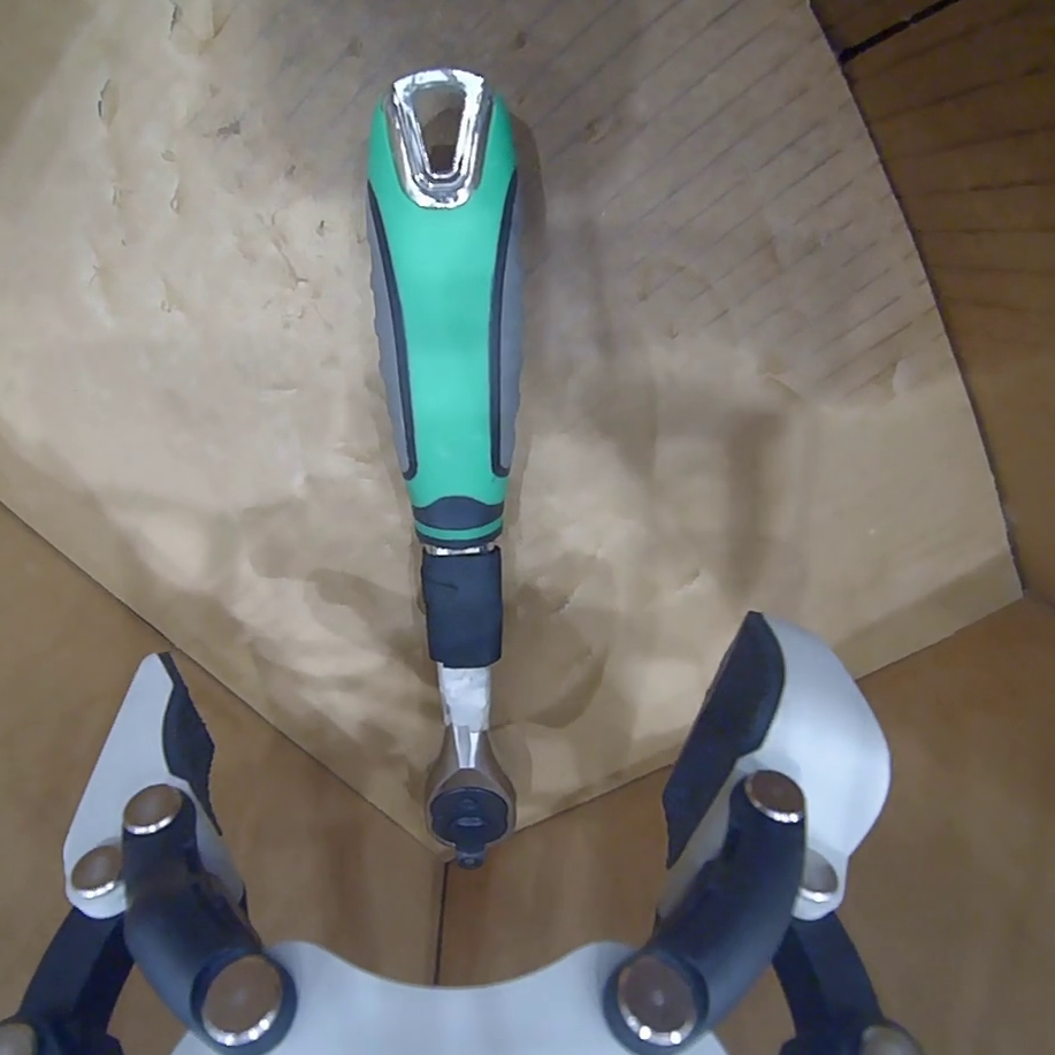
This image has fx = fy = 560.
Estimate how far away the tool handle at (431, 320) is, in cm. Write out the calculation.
Actual span ≈ 2.7 cm
Endpoints: (375, 323), (520, 317)
Span in pixels = √((520 − 375)² + (323 − 317)²) = 145 px
Distance from the camera = focal length × actual span / span in pixels = 560 × 2.7 / 145 = 10.4 cm
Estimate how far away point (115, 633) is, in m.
0.166
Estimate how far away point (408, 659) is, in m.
0.177
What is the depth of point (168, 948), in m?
0.066
